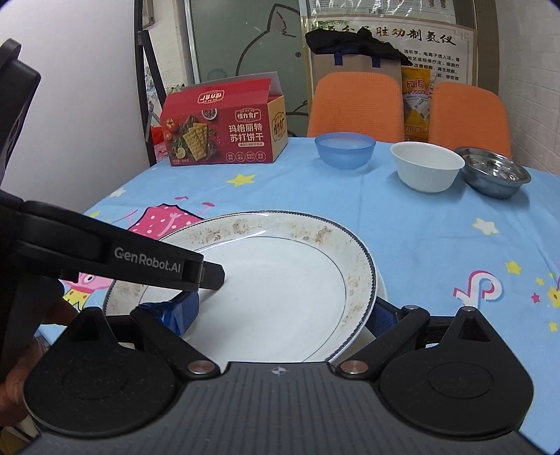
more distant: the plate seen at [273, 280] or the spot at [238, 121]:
The spot at [238, 121]
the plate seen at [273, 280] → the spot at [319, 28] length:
138.1cm
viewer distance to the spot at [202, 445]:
3.2cm
